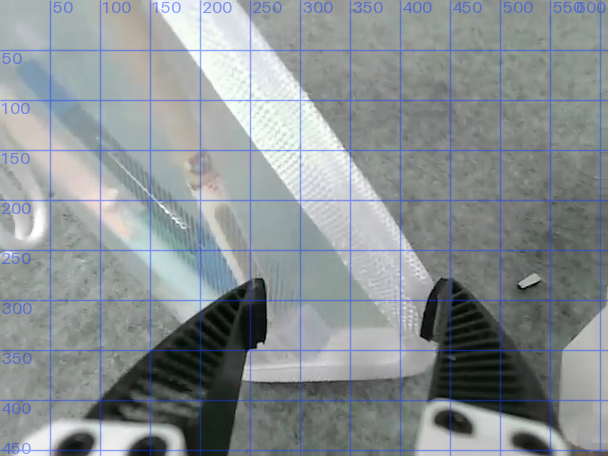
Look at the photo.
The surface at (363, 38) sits 45.3 cm from the camera.
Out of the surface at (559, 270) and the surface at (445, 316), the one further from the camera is the surface at (559, 270).
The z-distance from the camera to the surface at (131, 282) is 25.9 cm.
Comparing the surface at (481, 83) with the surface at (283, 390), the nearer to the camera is the surface at (283, 390).
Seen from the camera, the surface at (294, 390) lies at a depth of 20.9 cm.
